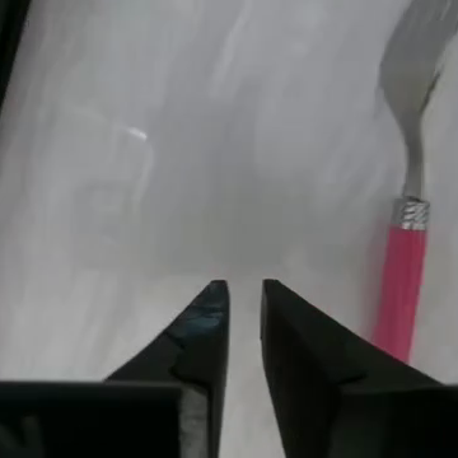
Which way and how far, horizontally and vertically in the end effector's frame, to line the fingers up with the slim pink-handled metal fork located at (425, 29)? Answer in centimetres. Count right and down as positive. [+6, -7]
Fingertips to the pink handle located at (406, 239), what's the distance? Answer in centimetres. 6
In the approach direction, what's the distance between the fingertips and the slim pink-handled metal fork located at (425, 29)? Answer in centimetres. 4
